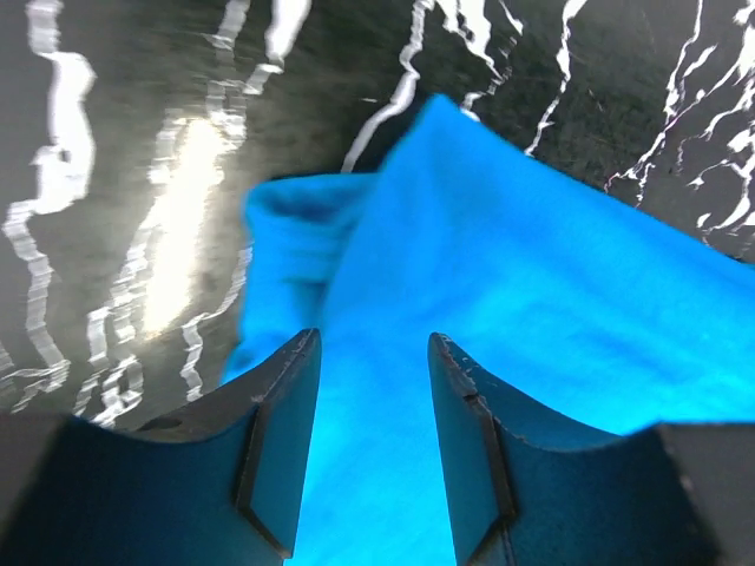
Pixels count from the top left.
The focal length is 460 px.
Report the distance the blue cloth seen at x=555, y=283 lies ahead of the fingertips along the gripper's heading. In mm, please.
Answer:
That'd be 23 millimetres.
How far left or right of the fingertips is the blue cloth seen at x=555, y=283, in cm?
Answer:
About 6 centimetres to the right.
